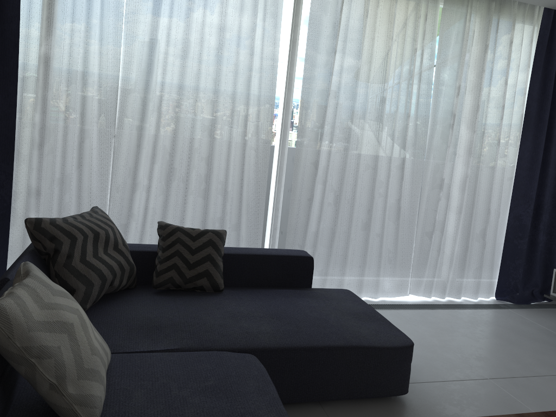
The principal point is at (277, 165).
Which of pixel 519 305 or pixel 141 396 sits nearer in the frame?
pixel 141 396

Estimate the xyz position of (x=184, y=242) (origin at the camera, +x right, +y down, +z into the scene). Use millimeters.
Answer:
(-532, 438, 2739)

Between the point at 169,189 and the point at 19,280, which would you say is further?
the point at 169,189

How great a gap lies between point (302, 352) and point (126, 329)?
792 millimetres

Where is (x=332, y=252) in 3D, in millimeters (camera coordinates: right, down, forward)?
(425, 674, 3734)

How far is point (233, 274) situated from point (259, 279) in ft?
0.56

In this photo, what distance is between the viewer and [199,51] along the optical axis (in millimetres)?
3382

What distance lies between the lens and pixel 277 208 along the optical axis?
3.73 m

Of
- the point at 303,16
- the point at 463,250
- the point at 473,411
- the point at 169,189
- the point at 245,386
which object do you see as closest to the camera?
the point at 245,386

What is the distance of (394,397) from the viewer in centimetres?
239

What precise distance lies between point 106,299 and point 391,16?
2.81 m

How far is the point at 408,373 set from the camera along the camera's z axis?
2353 millimetres

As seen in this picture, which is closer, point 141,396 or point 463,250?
point 141,396

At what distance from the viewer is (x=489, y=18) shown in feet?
12.9

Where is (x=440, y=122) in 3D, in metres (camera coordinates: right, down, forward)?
(1.34, -0.35, 3.97)

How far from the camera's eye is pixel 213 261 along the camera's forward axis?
2.73 m

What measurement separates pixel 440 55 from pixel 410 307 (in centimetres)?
203

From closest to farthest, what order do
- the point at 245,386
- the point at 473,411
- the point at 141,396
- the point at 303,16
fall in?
the point at 141,396 < the point at 245,386 < the point at 473,411 < the point at 303,16

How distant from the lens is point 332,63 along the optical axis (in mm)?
3555

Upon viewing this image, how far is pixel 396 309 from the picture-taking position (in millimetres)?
3710

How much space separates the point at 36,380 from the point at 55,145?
2165mm

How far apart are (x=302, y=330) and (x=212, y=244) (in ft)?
2.50

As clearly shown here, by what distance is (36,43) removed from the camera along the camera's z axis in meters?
3.13
